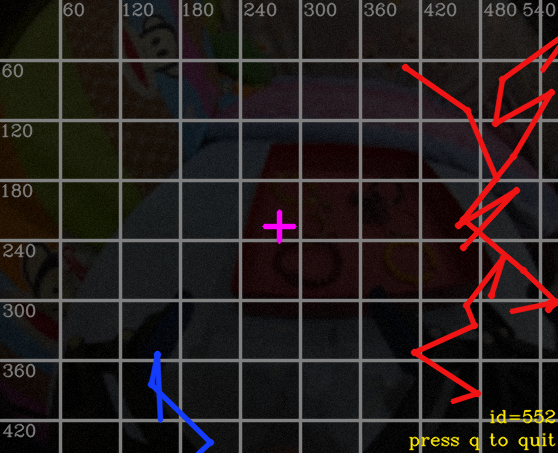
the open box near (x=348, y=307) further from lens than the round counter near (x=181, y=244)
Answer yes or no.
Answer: no
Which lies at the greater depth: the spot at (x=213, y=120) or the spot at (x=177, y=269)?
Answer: spot at (x=213, y=120)
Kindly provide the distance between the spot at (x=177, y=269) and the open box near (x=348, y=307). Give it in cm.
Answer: 18.0
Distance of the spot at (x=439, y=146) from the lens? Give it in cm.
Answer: 34.4
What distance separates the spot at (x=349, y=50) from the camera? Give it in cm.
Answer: 77.6
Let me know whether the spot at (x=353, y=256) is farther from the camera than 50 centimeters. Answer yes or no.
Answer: no
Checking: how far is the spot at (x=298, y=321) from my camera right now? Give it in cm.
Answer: 17.2
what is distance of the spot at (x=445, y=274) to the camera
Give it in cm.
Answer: 18.0
